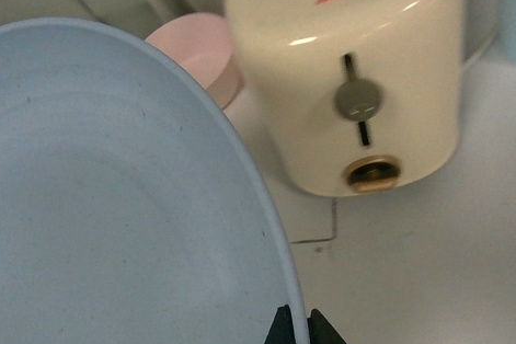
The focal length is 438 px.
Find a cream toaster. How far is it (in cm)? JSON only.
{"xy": [359, 72], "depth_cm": 22.1}
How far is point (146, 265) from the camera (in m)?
0.13
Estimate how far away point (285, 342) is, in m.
0.08
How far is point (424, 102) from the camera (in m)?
0.25
